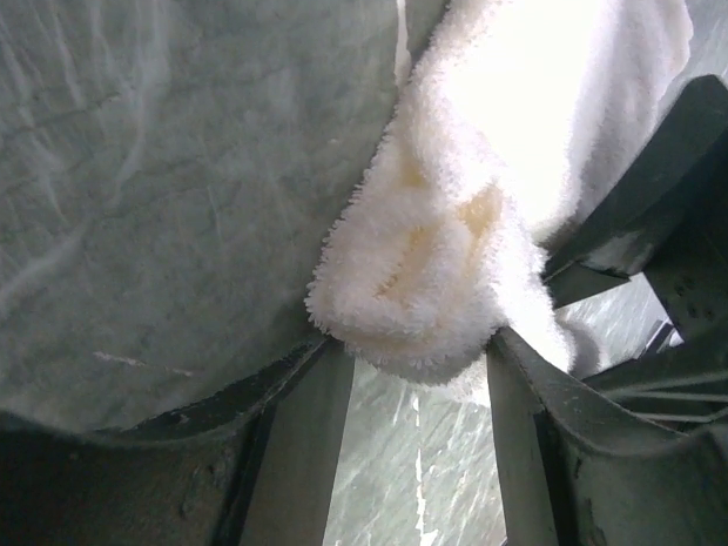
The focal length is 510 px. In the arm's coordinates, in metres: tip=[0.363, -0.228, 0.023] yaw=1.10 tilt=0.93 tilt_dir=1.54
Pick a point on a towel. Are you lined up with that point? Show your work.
Towel: pixel (548, 53)
Spot straight below the gripper: (418, 326)
Error right in the image: about 0.060 m
Error up in the image: about 0.069 m
Image right, in the arm's axes = (cos(yaw), sin(yaw)) = (cos(1.10), sin(1.10)) = (0.454, 0.891)
Image up, in the arm's axes = (-sin(yaw), cos(yaw)) = (-0.891, 0.454)
Move = error right * image right + error up * image up = 0.060 * (0.454, 0.891) + 0.069 * (-0.891, 0.454) = (-0.034, 0.085) m
Goal = tip + move = (0.363, -0.228) + (-0.034, 0.085) = (0.329, -0.143) m
Distance to move = sqrt((-0.034)^2 + 0.085^2) = 0.092 m
Lined up (within 0.02 m)? 0.092 >= 0.02, so no
